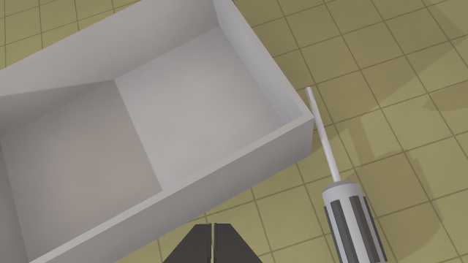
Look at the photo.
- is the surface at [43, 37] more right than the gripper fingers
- No.
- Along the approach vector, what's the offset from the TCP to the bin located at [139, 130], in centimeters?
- Roughly 10.1 cm.
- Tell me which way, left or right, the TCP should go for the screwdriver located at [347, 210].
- Right.
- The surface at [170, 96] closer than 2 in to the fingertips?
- No.
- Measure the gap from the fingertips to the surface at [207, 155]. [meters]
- Roughly 0.082 m.
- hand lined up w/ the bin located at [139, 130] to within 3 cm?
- No.
